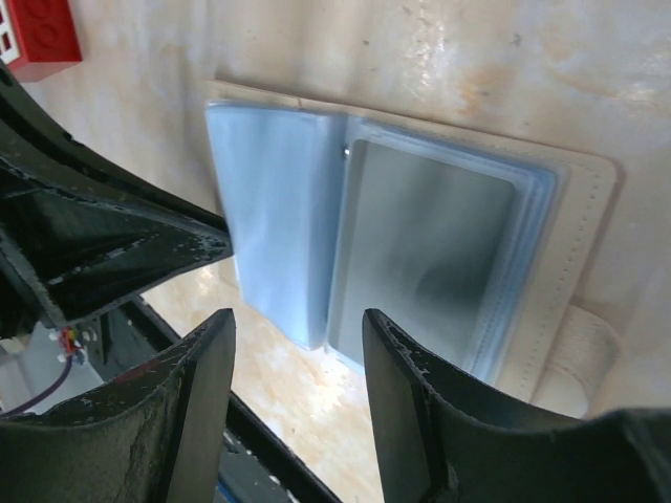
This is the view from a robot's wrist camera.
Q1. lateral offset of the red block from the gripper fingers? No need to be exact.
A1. Approximately 6 in left.

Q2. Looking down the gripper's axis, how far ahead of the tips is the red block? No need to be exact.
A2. About 7 in.

